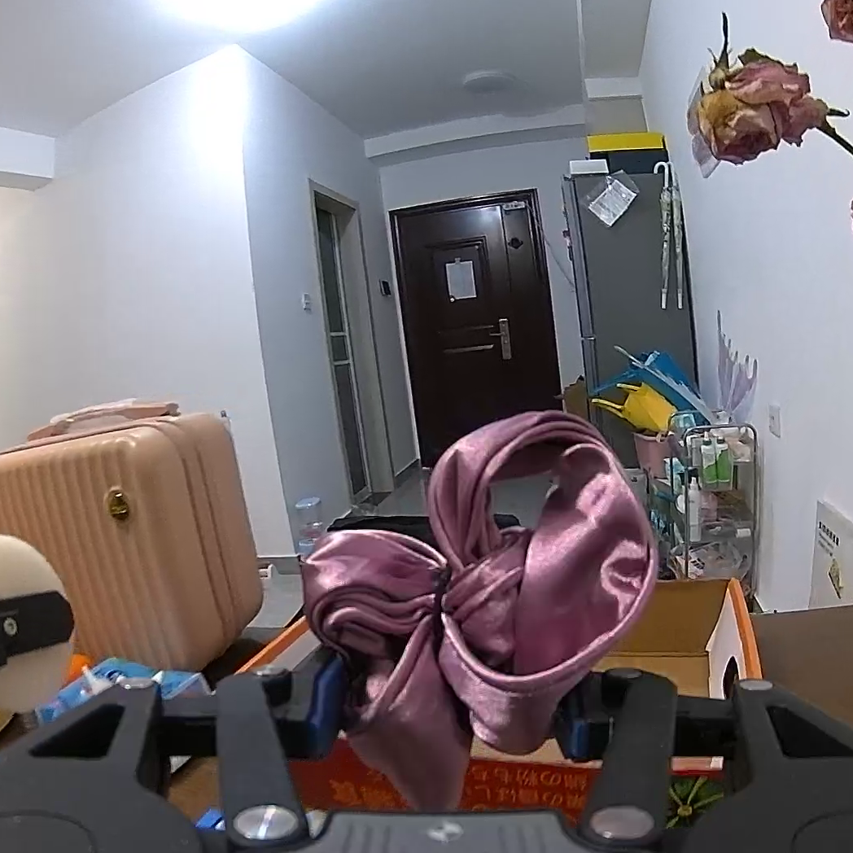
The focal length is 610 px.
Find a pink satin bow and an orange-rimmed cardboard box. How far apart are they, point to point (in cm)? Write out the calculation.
Pink satin bow: at (461, 640), depth ≈ 10.6 cm
Orange-rimmed cardboard box: at (691, 636), depth ≈ 45.3 cm
Offset in the image plane ≈ 21.2 cm
Depth offset = 45.3 - 10.6 = 34.7 cm
Distance = √(offset in the image plane² + depth offset²) = √(21.2² + 34.7²) = 40.7 cm
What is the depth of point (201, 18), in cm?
189.5
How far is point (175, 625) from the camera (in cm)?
47.4
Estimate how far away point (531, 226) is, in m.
4.18
